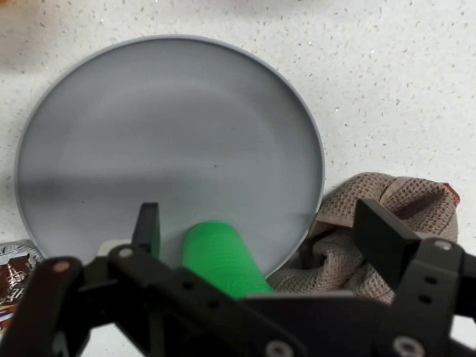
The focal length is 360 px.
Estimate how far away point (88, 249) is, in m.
0.346
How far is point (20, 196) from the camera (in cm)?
30.6
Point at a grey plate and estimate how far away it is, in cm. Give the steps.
Pixel: (173, 124)
Edges: (21, 142), (322, 160)
Size in pixels = sqrt((322 - 21)^2 + (160 - 142)^2) = 302 px
True size ≈ 25.0 cm
Depth = focal length * true size / size in pixels = 360 * 25.0 / 302 = 29.8 cm
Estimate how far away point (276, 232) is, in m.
0.350
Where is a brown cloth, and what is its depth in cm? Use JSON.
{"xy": [420, 200], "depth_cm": 33.4}
